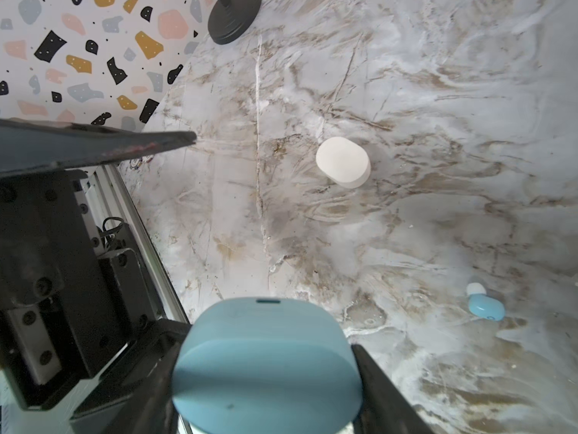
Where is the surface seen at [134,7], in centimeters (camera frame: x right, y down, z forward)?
(-29.6, -37.3, 45.8)

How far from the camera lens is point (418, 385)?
22.2 centimetres

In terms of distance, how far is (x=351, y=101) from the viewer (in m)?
0.314

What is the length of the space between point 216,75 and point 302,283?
1.233 feet

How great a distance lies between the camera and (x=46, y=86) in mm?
438

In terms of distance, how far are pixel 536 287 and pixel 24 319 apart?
31.8 cm

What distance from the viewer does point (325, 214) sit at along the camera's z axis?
29.4 cm

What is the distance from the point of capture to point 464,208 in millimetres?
239

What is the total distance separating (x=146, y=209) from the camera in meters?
0.447

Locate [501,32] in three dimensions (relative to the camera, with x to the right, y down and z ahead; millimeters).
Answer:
(202, -164, 262)

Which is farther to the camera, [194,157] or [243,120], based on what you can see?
[194,157]

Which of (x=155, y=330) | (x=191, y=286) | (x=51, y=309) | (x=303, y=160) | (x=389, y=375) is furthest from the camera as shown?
(x=191, y=286)

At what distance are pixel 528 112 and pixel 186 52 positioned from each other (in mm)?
602

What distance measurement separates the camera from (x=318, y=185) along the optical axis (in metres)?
0.307

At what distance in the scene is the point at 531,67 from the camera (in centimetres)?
24.4

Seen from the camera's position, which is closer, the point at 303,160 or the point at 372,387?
the point at 372,387

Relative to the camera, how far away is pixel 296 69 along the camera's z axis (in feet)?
1.202

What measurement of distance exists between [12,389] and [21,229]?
2.65 inches

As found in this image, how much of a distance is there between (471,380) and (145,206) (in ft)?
1.599

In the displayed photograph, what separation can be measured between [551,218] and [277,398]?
0.818ft

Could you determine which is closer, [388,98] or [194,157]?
[388,98]

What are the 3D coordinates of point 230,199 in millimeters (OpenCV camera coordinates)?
(-85, -24, 362)

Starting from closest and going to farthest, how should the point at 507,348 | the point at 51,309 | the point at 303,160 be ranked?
the point at 51,309, the point at 507,348, the point at 303,160
